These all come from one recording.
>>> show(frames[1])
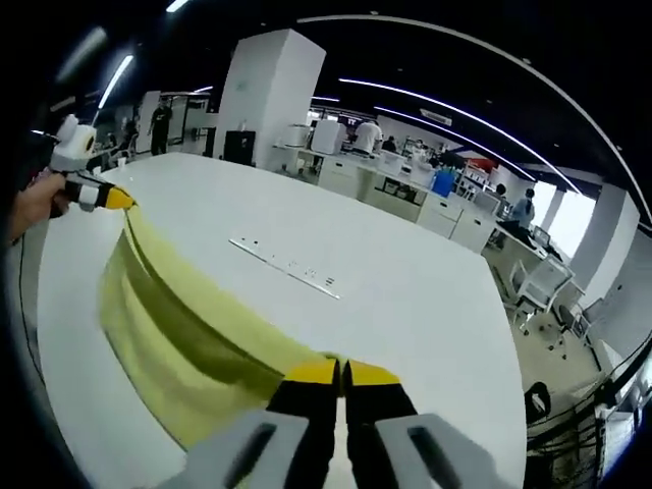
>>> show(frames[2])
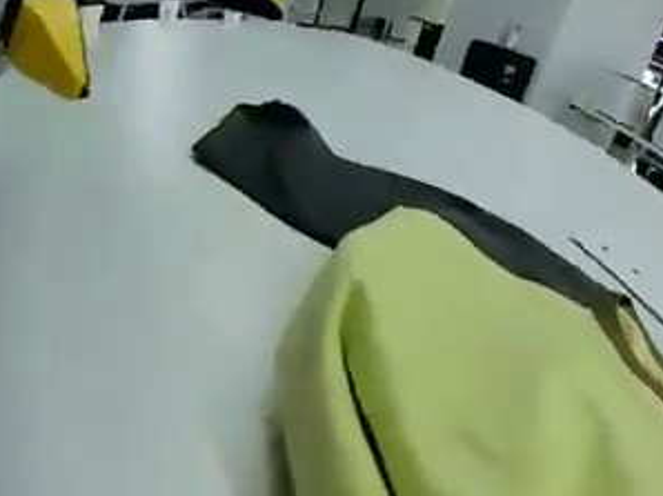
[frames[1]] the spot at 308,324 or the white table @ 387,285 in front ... spot at 308,324
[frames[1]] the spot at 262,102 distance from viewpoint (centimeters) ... 201
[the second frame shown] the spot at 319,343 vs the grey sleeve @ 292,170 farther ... grey sleeve @ 292,170
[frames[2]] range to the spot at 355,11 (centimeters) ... 607
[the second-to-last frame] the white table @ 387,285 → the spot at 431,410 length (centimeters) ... 28
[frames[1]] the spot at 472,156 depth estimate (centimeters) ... 458
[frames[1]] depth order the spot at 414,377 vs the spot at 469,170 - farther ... spot at 469,170
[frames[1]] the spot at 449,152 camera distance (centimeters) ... 465
